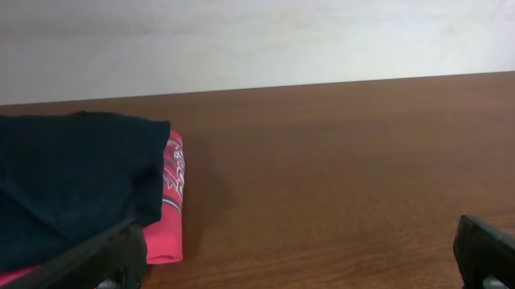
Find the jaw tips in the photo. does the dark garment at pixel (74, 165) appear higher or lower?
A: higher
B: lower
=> A
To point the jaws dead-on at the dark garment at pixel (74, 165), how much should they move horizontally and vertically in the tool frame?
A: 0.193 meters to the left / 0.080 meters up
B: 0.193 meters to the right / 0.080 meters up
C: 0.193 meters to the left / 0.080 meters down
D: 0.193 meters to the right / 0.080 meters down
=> C
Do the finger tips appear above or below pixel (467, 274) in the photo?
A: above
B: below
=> A
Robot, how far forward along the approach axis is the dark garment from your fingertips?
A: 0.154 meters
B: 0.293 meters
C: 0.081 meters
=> A
